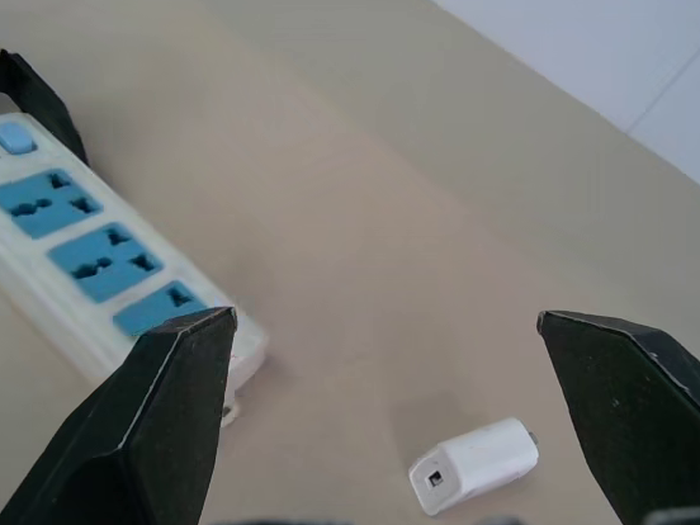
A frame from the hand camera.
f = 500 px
**Question:** How far back from the lens is the spot at [444, 225]? Use centimeters.
**Answer:** ~40.1cm

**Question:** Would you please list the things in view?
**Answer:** Power strip, white charger-like plug, dark gripper fingers

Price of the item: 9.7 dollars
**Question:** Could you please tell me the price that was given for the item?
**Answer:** The price given is 9.7 dollars.

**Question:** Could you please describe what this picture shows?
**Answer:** A robot's dark gripper fingers are open above a beige surface, with a white and blue power strip on the left and a small white charger-like plug near the bottom.

**Question:** Would the charger at pixel [473, 466] be farther from the viewpoint than the spot at [637, 93]?
**Answer:** no

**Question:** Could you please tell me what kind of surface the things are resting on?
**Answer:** A plain beige surface

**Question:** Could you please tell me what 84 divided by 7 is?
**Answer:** It is 12

